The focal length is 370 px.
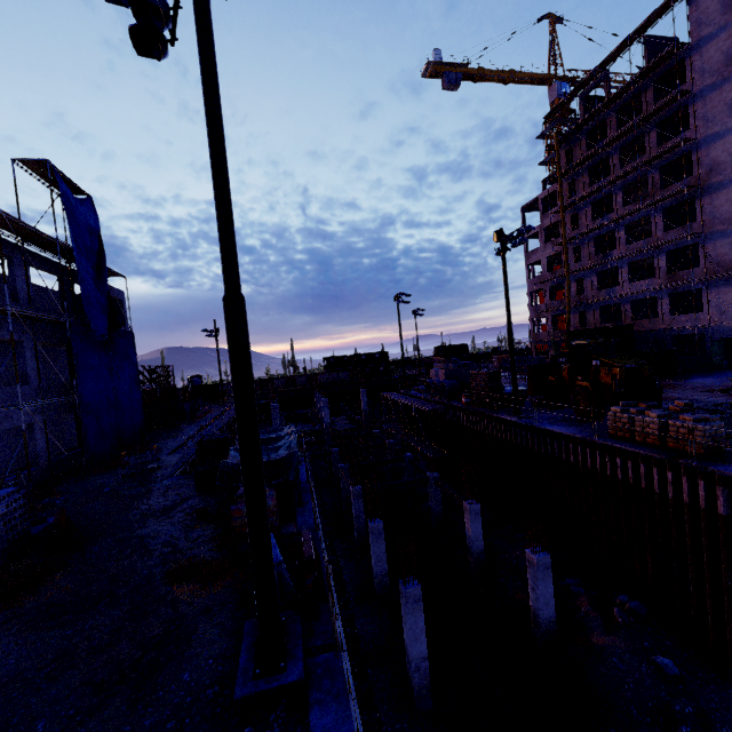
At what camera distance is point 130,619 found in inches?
286

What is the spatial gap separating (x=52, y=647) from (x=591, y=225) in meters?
52.9

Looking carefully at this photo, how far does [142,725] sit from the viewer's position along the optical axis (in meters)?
4.92

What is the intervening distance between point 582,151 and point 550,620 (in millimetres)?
49139

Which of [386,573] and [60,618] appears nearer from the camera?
[60,618]

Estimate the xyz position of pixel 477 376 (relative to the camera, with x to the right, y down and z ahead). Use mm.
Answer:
(8079, 787, 26516)

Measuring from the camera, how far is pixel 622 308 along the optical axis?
40031 millimetres

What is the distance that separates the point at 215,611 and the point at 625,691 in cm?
1303

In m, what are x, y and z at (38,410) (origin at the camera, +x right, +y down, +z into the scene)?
(-16.33, 2.19, 18.23)

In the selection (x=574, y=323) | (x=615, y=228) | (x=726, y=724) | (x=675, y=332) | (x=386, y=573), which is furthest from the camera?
(x=574, y=323)

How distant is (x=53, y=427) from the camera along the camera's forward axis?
25484mm

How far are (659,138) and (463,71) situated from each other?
34.5 metres

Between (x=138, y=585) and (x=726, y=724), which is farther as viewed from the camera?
(x=726, y=724)

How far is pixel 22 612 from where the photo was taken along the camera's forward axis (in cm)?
782

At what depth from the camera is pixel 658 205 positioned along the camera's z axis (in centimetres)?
3500

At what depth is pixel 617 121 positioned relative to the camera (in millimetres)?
38562

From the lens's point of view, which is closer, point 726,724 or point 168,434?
point 726,724

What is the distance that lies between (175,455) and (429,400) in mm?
21387

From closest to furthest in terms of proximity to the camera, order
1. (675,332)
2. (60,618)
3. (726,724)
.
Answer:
(60,618)
(726,724)
(675,332)

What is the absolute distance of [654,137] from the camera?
3491 cm

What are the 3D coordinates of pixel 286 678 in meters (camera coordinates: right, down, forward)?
(-1.15, 4.51, 5.28)

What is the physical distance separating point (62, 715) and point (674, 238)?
44.9 m

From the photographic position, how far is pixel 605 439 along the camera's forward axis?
15766 mm
